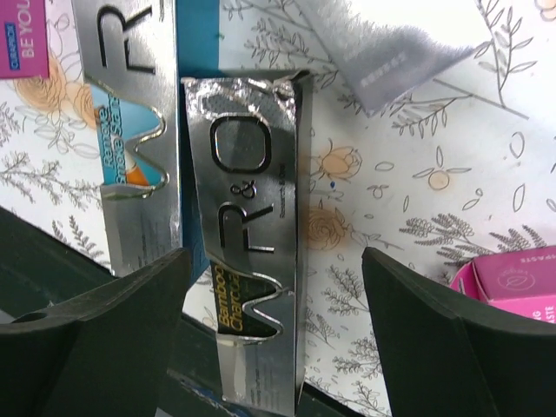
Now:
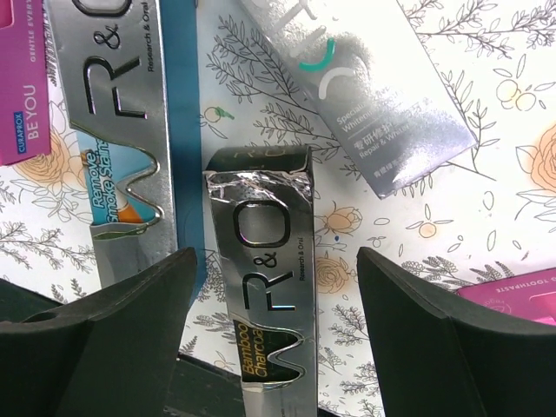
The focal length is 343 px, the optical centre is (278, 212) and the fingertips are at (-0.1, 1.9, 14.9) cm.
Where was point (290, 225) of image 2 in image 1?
[271, 148]
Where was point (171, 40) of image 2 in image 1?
out of view
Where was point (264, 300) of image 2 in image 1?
[240, 238]
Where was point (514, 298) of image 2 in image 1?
[542, 270]
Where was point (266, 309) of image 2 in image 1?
[242, 249]
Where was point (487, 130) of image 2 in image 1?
[520, 50]
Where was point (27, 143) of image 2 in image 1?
[21, 61]
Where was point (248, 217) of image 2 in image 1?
[226, 135]
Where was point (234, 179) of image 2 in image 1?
[212, 88]
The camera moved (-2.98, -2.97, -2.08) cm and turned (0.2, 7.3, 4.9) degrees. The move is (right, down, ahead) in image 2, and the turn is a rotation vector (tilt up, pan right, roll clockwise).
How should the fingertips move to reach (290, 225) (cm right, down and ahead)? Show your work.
Match in image 1: (271, 148)
Lens distortion: small
Corrected for the turn = (271, 148) rotated by (-0.2, -7.3, -4.9) degrees = (222, 151)
Disparity in y = 151 − 225 = -74 px
Pixels from centre = 151 − 212 = -61 px
Depth = (focal length × move down − pixels from centre × move ahead) ÷ disparity = (343 × (-2.97) − (-61) × (-2.08)) ÷ (-74) = (-1018.71 − 126.88) ÷ (-74) = -1145.59 ÷ (-74) = 15.5 cm
Right of the camera = (x − centre x) × depth ÷ focal length = (290 − 278) × 15.5 ÷ 343 = 0.5 cm
Down from the camera = (y − centre y) × depth ÷ focal length = (225 − 212) × 15.5 ÷ 343 = 0.6 cm
From the fingertips = (right, down, depth) − fingertips = (0.5, 0.6, 15.5) − (-0.1, 1.9, 14.9) = (0.6, -1.3, 0.6) cm
Between the fingers? maybe
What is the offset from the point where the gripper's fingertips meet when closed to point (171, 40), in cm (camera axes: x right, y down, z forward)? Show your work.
Match in image 1: out of view, so can't triangulate
Depth ≈ 13.6 cm
Right of the camera = (x − centre x) × depth ÷ focal length = (171 − 278) × 13.6 ÷ 343 = -4.2 cm
Down from the camera = (y − centre y) × depth ÷ focal length = (40 − 212) × 13.6 ÷ 343 = -6.8 cm
From the fingertips = (right, down, depth) − fingertips = (-4.2, -6.8, 13.6) − (-0.1, 1.9, 14.9) = (-4.1, -8.7, -1.3) cm
Between the fingers? no
